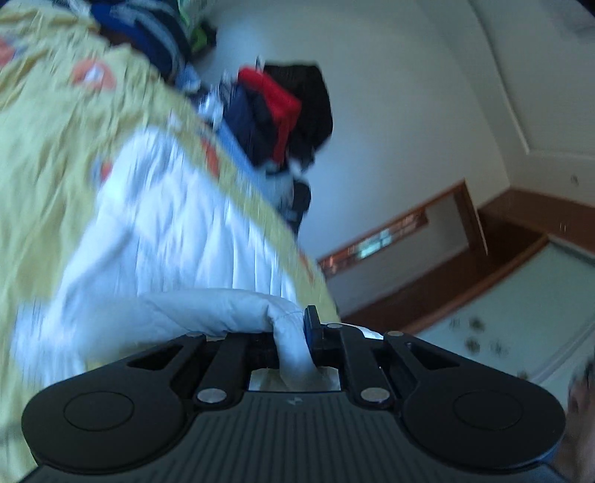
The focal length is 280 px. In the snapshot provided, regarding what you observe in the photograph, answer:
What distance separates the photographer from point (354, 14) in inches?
75.96

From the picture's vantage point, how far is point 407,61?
6.683 ft

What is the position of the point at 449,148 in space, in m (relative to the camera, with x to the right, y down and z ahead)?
(1.473, -0.953, 2.264)

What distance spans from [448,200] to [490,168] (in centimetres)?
67.6

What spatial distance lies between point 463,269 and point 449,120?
152.4cm

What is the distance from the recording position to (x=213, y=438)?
0.046 m

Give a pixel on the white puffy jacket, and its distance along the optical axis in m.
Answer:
[167, 238], 0.318 m

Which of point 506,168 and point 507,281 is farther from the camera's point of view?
point 506,168

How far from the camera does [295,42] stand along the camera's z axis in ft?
6.674

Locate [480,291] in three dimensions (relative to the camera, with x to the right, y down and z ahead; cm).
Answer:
(125.2, 29.9, 158.1)

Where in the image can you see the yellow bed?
[48, 123]

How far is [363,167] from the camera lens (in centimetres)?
234.9

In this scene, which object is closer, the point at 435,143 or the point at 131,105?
the point at 131,105

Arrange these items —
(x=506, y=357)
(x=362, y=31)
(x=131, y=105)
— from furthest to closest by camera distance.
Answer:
(x=362, y=31) > (x=506, y=357) > (x=131, y=105)

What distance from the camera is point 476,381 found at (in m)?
0.057

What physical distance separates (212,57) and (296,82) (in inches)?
42.73

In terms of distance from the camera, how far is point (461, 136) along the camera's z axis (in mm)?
2221

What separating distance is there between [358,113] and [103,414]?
8.365ft

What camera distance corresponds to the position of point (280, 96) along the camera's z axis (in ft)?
5.244
